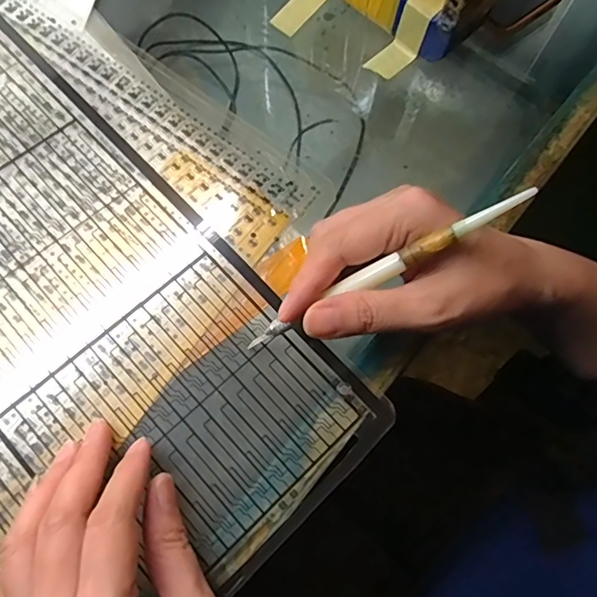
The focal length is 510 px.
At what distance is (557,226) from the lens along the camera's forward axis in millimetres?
1543

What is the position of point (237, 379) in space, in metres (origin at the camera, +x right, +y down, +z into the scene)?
(-0.032, 0.042, 0.261)

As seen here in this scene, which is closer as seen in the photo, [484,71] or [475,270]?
[475,270]

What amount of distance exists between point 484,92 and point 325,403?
0.459 meters

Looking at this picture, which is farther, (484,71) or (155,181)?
(484,71)

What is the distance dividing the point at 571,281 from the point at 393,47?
205 millimetres

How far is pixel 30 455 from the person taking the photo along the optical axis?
0.792ft

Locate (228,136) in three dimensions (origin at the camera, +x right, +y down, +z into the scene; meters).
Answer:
(-0.043, -0.099, 0.309)

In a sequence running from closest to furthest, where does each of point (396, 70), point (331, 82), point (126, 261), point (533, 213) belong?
point (126, 261) → point (396, 70) → point (331, 82) → point (533, 213)

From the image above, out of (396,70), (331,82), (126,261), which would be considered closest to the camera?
(126,261)

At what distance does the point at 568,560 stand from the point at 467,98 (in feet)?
1.499

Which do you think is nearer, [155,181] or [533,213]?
[155,181]

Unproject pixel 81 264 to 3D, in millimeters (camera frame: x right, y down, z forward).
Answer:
(-119, -18, 275)

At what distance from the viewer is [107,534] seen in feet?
0.625

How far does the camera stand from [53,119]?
308 millimetres

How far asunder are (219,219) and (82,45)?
0.527 ft

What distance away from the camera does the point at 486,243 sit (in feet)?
0.775

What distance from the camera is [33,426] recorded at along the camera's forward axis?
245mm

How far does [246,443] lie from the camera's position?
25.1cm

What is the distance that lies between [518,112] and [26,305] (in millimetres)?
522

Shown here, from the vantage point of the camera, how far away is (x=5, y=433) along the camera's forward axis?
24.3 centimetres

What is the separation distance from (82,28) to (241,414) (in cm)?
27.7

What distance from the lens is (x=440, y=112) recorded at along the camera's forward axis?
0.567 m
